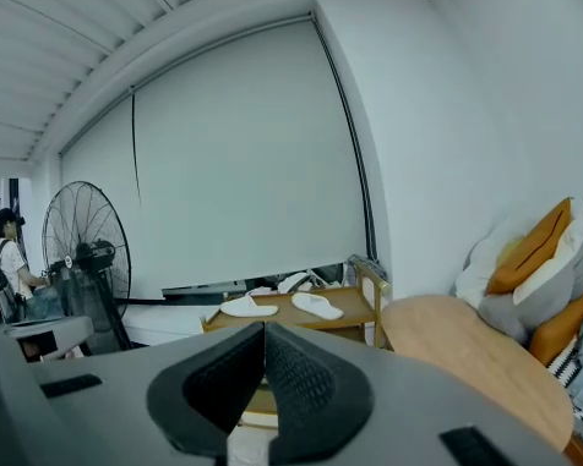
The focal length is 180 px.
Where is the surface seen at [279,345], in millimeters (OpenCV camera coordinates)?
(-5, 60, 89)

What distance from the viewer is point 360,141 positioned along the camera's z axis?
1.08 m

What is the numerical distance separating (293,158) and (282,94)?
0.47 m

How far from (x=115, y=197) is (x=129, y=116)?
781 mm

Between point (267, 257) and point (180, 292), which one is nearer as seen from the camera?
point (267, 257)

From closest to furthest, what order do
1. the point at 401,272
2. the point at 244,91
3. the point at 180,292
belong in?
1. the point at 401,272
2. the point at 244,91
3. the point at 180,292

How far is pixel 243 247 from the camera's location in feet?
4.12

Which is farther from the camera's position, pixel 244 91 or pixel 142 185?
pixel 142 185

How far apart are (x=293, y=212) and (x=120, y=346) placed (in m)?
1.95

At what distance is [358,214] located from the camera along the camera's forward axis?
121.9 cm

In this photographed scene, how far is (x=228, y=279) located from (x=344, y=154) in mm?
1192

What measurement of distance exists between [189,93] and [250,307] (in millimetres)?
1595

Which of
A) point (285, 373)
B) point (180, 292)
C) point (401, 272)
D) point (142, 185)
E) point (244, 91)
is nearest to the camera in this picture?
point (285, 373)

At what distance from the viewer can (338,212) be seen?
1216 mm

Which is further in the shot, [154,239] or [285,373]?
[154,239]

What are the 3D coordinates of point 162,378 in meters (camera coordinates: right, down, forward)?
(-0.043, 0.050, 0.044)

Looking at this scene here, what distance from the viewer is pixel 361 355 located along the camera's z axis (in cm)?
7.2

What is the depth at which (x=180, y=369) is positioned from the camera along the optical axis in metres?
0.05

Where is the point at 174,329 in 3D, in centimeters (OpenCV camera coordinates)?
(-91.8, 78.2, 119.8)

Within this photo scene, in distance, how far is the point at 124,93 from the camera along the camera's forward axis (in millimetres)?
1103

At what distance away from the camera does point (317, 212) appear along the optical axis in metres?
1.22

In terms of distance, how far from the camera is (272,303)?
0.81 metres

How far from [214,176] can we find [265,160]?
37.0cm
